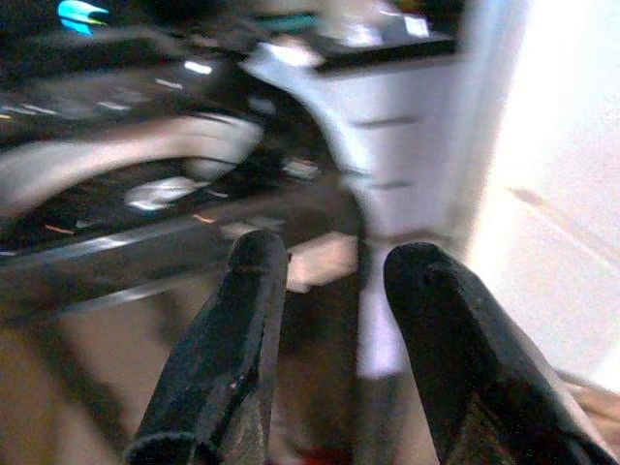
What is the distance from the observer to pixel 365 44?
2.801ft

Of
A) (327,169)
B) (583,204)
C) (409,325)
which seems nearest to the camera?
(409,325)

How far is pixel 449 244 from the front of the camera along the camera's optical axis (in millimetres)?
347

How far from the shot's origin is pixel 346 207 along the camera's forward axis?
0.375m

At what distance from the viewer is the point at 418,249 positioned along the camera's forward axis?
0.300 ft

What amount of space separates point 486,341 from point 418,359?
19 mm

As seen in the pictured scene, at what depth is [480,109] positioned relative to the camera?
283 mm

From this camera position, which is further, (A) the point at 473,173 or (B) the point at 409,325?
(A) the point at 473,173

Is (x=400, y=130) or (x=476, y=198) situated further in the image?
(x=400, y=130)

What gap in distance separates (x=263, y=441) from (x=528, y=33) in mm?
268

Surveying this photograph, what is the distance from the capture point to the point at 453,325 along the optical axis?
68 millimetres

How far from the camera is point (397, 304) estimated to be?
0.088 metres

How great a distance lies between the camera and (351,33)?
849 mm

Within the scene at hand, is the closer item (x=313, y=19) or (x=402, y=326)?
(x=402, y=326)

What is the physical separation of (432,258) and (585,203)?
0.655 ft

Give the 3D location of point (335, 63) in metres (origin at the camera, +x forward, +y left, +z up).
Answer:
(0.860, -0.057, 0.361)

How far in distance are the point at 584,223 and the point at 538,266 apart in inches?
1.92

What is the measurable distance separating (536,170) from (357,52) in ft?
2.279

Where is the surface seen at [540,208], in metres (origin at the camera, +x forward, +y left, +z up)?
(0.261, -0.154, 0.013)

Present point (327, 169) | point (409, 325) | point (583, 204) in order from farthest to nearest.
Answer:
1. point (327, 169)
2. point (583, 204)
3. point (409, 325)

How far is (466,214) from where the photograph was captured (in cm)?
31.9

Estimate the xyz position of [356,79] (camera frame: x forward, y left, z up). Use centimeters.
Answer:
(85.8, -10.3, 32.4)

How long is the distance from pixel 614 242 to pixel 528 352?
0.204 m
